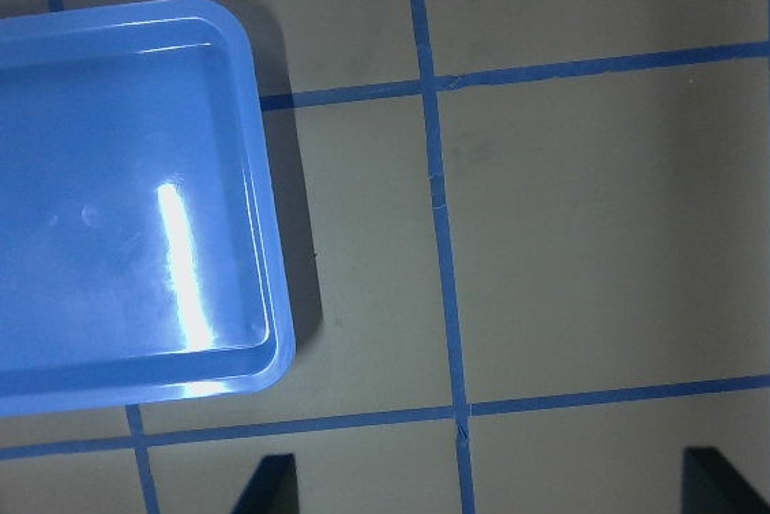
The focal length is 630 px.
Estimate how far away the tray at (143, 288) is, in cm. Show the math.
True size ~ 26.5 cm
Edge pixels: (109, 7), (149, 400)
Size in pixels = sqrt((149 - 109)**2 + (400 - 7)**2) = 395 px
Depth = focal length * true size / size in pixels = 630 * 26.5 / 395 = 42.3 cm
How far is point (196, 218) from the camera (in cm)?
45.2
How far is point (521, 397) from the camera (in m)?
0.477
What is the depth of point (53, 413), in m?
0.480
